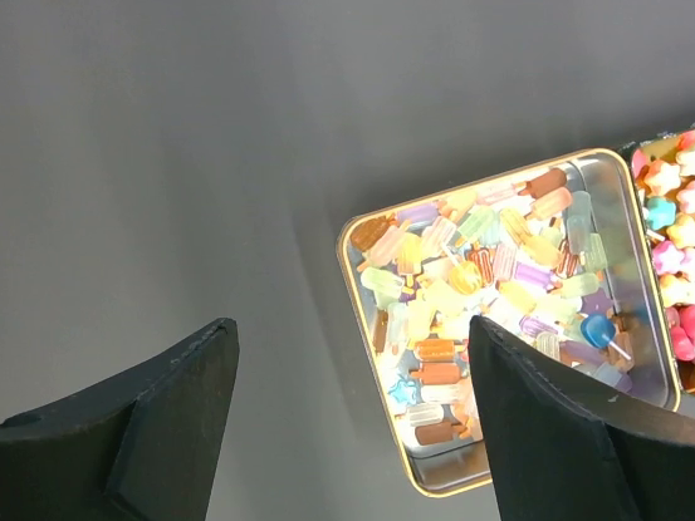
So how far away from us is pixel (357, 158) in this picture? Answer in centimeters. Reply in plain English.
Measured from the camera, pixel (357, 158) is 34.0 cm away.
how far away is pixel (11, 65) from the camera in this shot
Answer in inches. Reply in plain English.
From the lens, pixel (11, 65) is about 12.7 in away.
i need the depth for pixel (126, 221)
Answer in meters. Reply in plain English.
From the lens, pixel (126, 221) is about 0.333 m away.
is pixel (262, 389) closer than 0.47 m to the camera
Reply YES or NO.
YES
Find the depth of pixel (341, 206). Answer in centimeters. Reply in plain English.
The z-distance from the camera to pixel (341, 206) is 34.2 cm.
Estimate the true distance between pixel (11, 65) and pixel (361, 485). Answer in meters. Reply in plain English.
The direct distance between pixel (11, 65) and pixel (361, 485) works out to 0.375 m.
